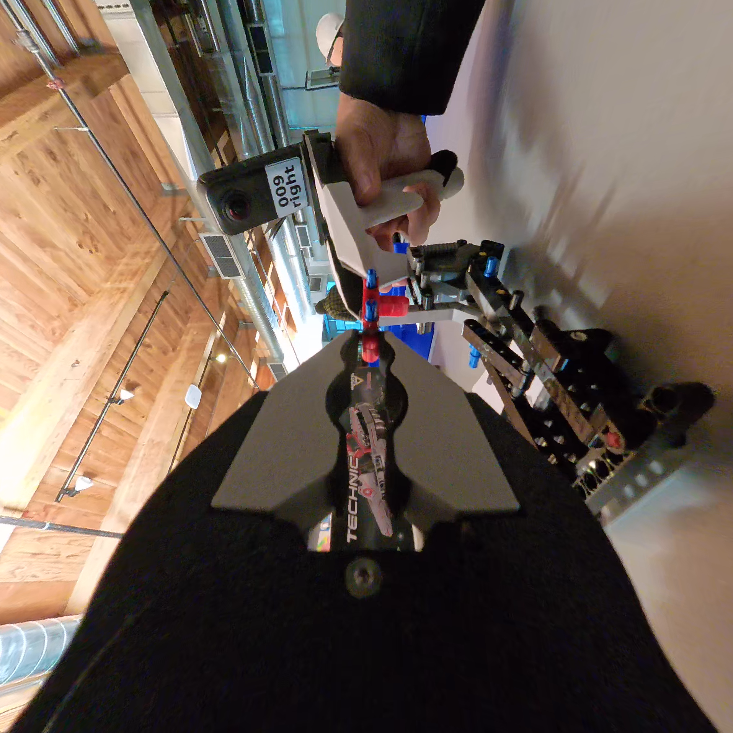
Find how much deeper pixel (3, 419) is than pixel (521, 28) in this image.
198.2 centimetres
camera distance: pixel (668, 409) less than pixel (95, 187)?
yes
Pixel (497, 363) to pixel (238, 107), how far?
625.4 centimetres
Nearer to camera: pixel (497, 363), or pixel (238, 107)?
pixel (497, 363)
